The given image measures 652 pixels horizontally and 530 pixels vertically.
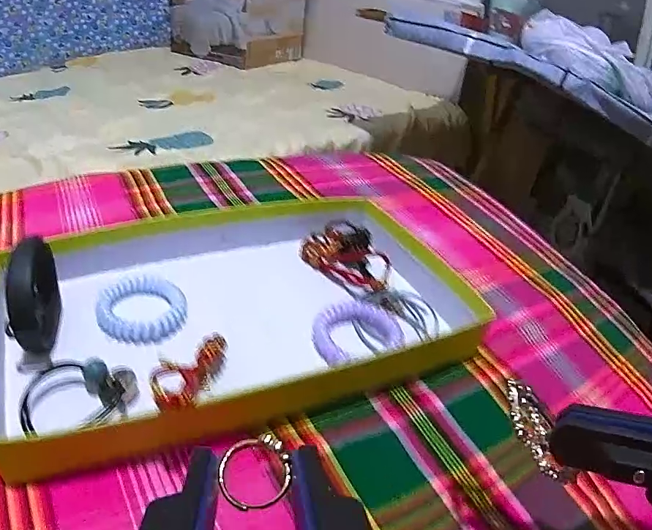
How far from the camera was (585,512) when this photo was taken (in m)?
0.19

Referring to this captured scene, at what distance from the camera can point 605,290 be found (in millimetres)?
709

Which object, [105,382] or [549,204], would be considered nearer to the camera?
[105,382]

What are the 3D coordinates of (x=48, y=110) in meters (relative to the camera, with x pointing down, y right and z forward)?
(-0.372, -0.588, 0.823)

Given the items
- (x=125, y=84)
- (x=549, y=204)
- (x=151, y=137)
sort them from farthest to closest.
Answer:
1. (x=549, y=204)
2. (x=125, y=84)
3. (x=151, y=137)

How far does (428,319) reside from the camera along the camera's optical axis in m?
0.30

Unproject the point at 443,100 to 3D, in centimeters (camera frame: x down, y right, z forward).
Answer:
(-51.6, 37.3, 130.8)

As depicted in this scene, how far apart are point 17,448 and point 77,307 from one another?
121 millimetres

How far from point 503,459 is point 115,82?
1231mm

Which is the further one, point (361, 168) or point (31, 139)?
point (31, 139)

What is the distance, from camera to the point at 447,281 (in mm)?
297

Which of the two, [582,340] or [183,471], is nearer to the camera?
[183,471]

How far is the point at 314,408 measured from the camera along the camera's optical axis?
0.22m

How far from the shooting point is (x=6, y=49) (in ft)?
3.25

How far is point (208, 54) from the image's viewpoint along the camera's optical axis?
4.674ft

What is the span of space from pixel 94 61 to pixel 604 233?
1474 millimetres

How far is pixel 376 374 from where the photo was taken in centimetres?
22.4

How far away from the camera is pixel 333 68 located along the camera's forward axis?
4.912 feet

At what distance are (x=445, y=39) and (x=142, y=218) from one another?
0.56 meters

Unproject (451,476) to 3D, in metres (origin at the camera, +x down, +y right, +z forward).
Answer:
(0.101, 0.066, 0.200)

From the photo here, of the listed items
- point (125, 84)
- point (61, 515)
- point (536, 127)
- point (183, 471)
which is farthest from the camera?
point (536, 127)

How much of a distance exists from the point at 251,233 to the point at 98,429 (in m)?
0.20

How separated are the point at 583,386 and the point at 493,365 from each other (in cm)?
8.2
